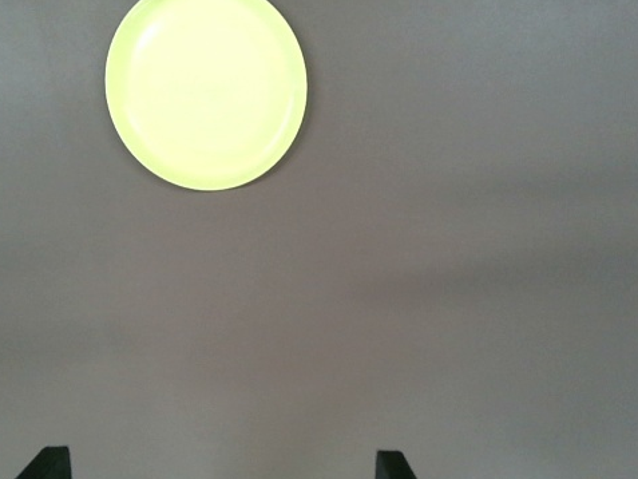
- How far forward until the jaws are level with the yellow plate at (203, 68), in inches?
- Something like 13.4 inches.
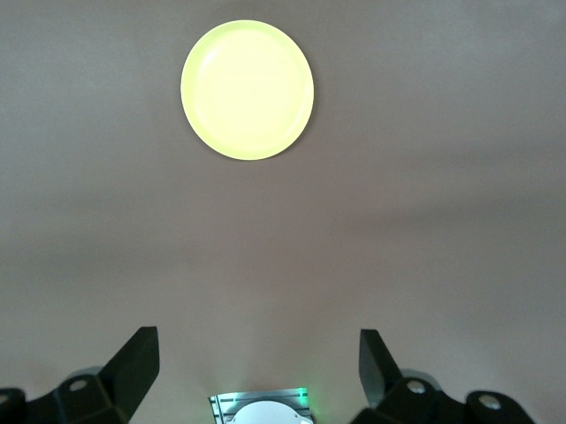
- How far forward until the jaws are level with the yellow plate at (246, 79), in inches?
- Something like 13.5 inches.
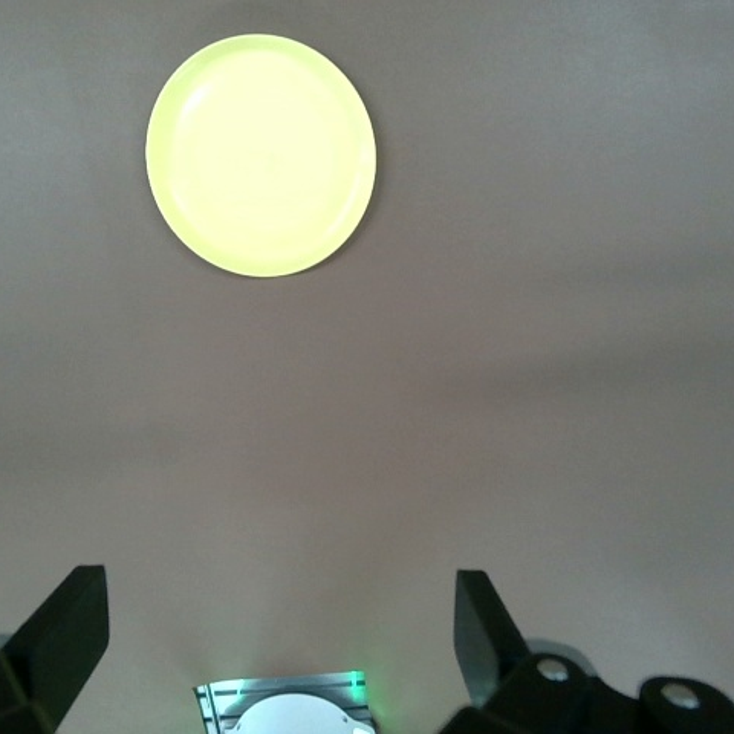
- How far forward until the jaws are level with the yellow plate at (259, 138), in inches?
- Something like 13.5 inches.
